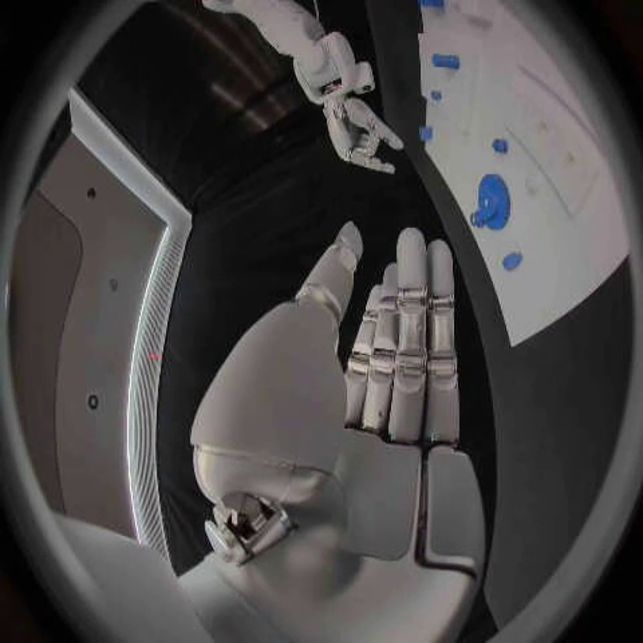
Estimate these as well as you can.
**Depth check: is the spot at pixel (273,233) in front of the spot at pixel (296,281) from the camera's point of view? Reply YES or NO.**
NO

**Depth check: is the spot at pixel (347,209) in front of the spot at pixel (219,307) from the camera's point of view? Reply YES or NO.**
YES

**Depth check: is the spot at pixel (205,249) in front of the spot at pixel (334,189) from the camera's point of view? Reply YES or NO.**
NO

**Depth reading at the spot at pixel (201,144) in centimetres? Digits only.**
88.7

